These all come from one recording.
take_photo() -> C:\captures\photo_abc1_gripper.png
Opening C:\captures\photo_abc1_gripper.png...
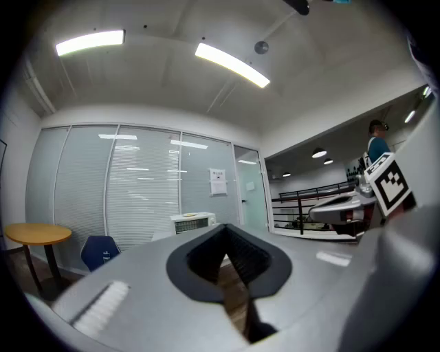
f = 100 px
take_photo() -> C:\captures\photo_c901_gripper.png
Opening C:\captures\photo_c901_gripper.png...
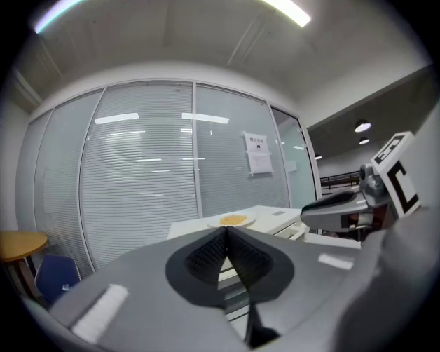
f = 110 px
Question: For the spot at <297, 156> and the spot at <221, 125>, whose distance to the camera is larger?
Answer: The more distant is the spot at <297, 156>.

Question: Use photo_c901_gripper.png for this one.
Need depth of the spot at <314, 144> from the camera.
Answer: Roughly 3.60 m.

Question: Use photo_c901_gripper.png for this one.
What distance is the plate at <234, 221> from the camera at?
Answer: The depth is 0.29 m.

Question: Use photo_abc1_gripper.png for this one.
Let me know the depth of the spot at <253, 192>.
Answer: The camera is 2.26 m from the spot at <253, 192>.

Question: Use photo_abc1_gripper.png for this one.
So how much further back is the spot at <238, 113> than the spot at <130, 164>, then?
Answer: Roughly 1.35 m farther from the camera.

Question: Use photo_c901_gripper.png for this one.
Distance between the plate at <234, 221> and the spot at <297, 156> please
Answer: It's about 1.69 m.

